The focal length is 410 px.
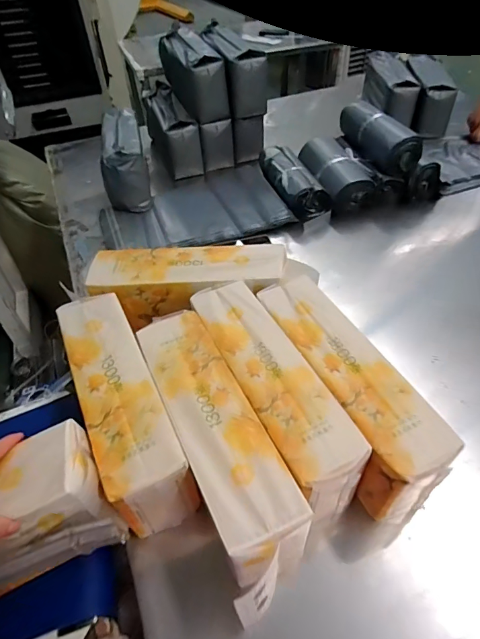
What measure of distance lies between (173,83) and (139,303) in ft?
2.778

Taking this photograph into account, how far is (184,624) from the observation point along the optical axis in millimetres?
435

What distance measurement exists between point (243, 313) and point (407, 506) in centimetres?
31.0

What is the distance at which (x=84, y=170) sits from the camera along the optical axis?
1.184m

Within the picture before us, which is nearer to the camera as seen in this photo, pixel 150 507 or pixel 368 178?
pixel 150 507

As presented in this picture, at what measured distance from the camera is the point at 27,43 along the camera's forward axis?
85.70 inches

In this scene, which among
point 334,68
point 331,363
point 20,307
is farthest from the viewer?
point 334,68

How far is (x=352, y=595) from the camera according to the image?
45.6 centimetres

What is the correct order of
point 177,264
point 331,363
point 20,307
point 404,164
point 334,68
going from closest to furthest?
point 331,363
point 177,264
point 404,164
point 20,307
point 334,68

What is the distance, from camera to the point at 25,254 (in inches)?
63.65

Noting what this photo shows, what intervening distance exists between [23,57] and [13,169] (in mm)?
1146

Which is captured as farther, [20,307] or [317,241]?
[20,307]

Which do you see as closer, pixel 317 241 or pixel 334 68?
pixel 317 241

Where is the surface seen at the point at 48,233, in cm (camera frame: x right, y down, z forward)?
(-75.5, -34.0, 160.6)

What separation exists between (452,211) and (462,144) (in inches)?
11.47

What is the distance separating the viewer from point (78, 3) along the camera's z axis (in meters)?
2.160

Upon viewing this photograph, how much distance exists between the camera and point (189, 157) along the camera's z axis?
106.4 cm

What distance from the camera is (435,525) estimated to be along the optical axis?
0.493m

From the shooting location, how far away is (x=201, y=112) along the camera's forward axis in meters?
1.010

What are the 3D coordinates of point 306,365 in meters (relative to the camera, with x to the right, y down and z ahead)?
(0.082, 0.056, 0.500)

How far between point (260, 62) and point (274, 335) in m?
0.756

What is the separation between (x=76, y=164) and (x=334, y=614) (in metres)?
1.235

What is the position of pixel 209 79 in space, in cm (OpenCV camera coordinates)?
(-7.2, -56.6, 96.1)
